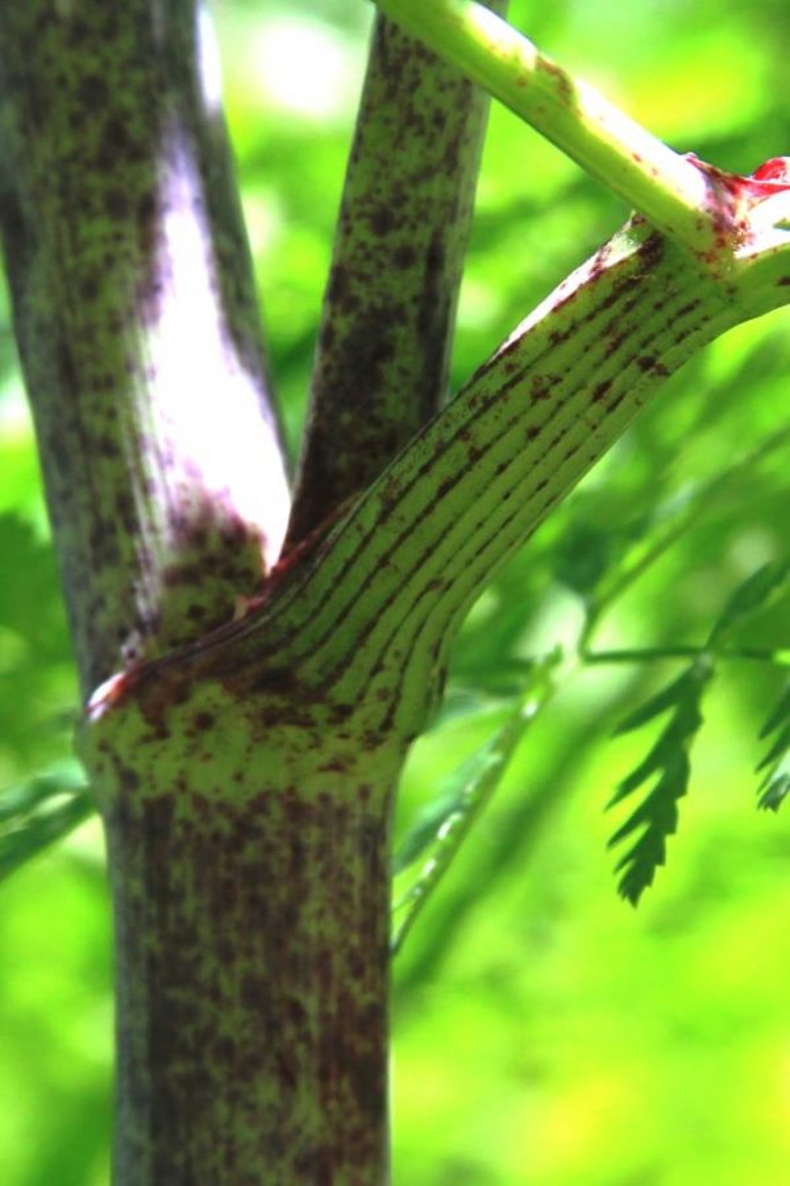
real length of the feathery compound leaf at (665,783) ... 29 millimeters
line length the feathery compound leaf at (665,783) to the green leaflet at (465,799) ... 33 millimeters
